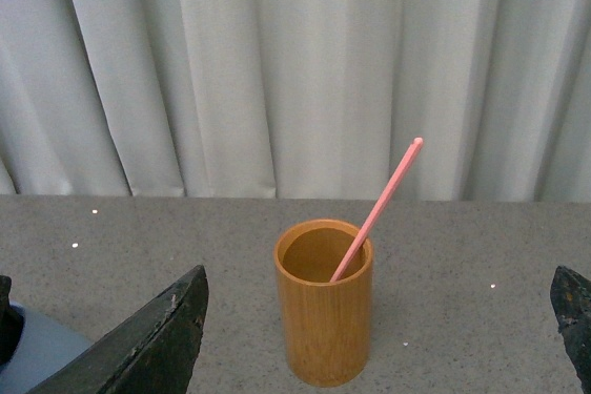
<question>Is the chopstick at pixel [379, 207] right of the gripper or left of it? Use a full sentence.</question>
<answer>For alignment with the chopstick at pixel [379, 207], the direction of travel is right.</answer>
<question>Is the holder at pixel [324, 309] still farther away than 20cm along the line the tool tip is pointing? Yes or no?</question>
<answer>No</answer>
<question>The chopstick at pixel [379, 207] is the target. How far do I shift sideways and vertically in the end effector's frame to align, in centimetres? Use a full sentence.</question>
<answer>Aligning the claw with the chopstick at pixel [379, 207] in the tool frame takes 2.6cm right and 11.8cm down.</answer>
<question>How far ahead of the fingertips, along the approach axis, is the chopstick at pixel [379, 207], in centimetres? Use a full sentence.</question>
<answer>The axial distance from the jaws to the chopstick at pixel [379, 207] is 20.9cm.</answer>
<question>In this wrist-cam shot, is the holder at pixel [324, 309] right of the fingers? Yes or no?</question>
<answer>No</answer>
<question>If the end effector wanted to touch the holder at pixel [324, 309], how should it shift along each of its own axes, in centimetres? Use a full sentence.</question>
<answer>The TCP reaches the holder at pixel [324, 309] after a tool-frame translation of 1.8cm left, 17.9cm down and 15.7cm forward.</answer>
